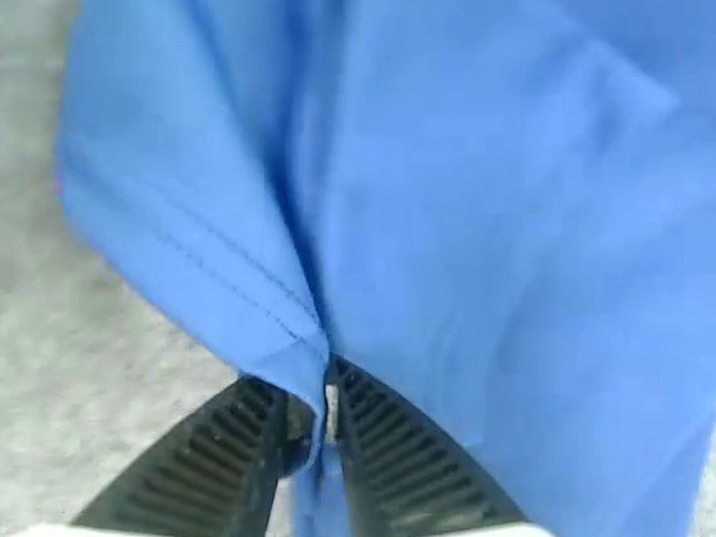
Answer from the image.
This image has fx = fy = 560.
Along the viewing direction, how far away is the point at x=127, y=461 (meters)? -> Around 0.160 meters.
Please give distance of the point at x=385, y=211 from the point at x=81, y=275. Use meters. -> About 0.078 meters apart.
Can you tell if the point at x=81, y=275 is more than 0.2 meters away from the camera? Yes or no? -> No
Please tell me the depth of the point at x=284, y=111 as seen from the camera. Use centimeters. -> Roughly 13.2 centimeters.
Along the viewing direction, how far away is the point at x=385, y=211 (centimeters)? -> I'd say 14.2 centimeters.
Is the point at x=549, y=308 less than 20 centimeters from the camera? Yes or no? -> Yes
